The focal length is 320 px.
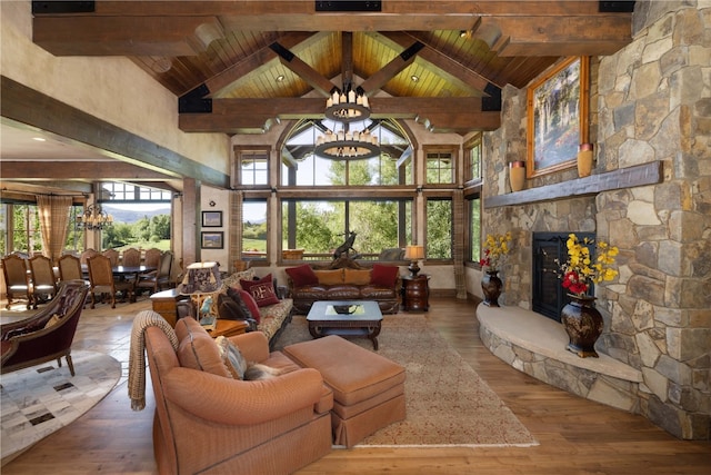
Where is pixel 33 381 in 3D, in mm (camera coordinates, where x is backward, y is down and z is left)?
(-3406, 1529, 3430)

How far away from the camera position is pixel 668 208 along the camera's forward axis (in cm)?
263

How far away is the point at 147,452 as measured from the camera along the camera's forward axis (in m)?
2.32

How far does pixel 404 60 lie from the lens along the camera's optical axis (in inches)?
228

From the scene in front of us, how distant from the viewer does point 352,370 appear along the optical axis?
2.51 meters

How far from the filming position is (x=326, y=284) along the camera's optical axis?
21.4ft

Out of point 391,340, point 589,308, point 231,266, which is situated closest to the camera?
point 589,308

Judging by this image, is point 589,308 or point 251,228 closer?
point 589,308

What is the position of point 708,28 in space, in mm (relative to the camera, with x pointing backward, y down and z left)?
(-2566, -1678, -2834)

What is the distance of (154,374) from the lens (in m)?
1.79

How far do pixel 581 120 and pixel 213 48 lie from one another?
5.26 metres

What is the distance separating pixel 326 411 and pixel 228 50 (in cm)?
549

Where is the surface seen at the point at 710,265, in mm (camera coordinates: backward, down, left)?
(-2572, 224, -2859)

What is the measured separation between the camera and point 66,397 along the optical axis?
3076mm

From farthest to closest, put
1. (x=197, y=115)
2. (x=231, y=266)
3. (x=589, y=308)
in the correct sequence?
1. (x=231, y=266)
2. (x=197, y=115)
3. (x=589, y=308)

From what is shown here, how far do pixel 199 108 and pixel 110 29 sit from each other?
8.20 feet

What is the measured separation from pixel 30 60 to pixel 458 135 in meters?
7.44

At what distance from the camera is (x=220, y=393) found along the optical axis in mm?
1772

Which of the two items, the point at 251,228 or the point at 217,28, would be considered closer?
the point at 217,28

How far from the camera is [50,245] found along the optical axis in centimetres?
888

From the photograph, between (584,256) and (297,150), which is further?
(297,150)

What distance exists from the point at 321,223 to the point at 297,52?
12.5ft

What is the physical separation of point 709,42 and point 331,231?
676 centimetres
